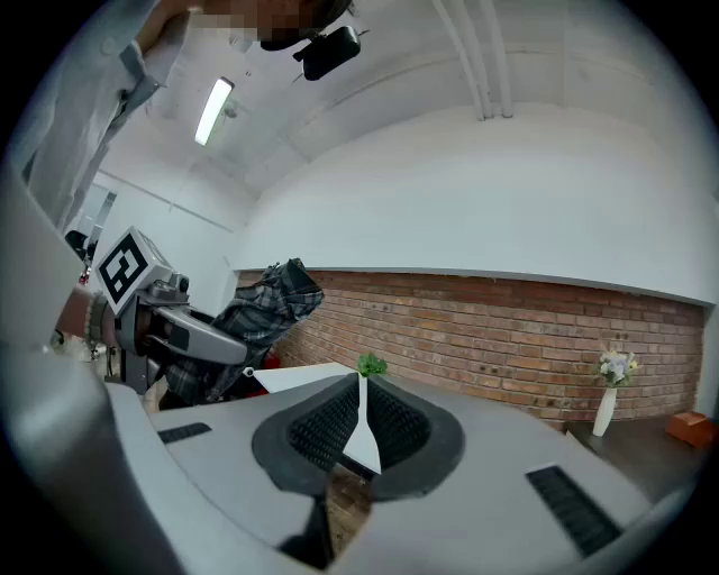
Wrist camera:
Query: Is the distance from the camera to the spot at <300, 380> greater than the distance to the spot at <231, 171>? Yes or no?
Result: No
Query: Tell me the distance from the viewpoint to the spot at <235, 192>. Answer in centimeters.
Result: The camera sees the spot at <235, 192> at a depth of 294 centimeters.
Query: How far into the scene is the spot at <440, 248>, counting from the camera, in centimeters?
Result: From where the picture was taken, the spot at <440, 248> is about 86 centimeters away.
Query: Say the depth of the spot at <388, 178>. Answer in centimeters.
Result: The estimated depth of the spot at <388, 178> from the camera is 120 centimeters.
